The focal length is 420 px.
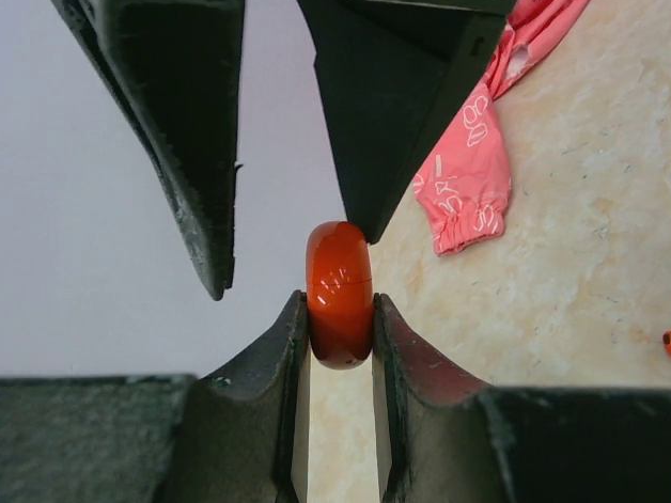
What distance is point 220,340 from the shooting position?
688mm

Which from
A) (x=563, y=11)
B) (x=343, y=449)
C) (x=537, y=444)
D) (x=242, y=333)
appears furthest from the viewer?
(x=242, y=333)

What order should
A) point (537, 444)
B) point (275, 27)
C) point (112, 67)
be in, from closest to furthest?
point (537, 444) → point (112, 67) → point (275, 27)

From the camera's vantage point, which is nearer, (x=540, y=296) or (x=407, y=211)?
(x=540, y=296)

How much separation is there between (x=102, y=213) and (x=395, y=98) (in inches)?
22.81

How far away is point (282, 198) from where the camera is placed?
26.60 inches

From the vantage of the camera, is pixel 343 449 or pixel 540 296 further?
pixel 343 449

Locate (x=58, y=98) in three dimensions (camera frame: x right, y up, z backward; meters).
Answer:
(-0.357, 0.197, -0.539)

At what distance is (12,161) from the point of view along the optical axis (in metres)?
0.535

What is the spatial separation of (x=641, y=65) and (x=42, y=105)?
0.668 metres

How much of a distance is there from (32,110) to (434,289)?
54.4 centimetres

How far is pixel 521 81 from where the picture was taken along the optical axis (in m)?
0.490

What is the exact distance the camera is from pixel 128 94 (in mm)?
69

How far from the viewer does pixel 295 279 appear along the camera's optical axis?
0.712 m

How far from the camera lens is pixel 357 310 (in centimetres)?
11.9

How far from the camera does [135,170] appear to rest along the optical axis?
0.591 m

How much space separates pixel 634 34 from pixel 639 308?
0.279 metres

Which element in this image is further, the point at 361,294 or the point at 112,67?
the point at 361,294

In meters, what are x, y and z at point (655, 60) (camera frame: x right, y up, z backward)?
(0.275, 0.164, -0.349)

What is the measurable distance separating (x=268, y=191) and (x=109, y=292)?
27.7 cm

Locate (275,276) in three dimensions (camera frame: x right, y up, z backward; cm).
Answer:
(-10.0, -4.1, -69.8)

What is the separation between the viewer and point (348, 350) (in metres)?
0.122

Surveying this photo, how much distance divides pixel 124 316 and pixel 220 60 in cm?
64.2
